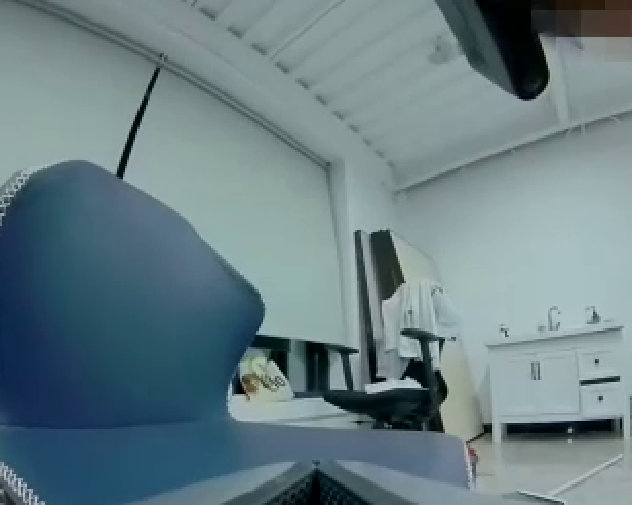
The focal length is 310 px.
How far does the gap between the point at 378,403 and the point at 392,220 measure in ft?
8.45

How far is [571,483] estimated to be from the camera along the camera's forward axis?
34.62 inches

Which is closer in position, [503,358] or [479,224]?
[503,358]

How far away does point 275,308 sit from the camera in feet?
6.77

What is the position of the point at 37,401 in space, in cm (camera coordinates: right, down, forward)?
(-35.7, 17.1, 28.2)

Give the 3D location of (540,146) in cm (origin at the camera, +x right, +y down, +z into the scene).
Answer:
(233.5, -120.3, 286.7)

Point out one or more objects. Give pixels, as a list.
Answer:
- blue seat (167, 456)

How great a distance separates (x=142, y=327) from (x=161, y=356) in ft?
0.18

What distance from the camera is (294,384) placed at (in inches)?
85.89

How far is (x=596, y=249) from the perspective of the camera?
2.27 meters

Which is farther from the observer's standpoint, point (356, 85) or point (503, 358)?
point (356, 85)

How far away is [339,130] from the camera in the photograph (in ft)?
10.19

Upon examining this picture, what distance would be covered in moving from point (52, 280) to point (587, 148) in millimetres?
3932

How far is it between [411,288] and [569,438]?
5.553 ft

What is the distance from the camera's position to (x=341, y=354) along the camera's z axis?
1.88m

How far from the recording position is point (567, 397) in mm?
1766

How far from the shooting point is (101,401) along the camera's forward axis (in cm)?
34.1
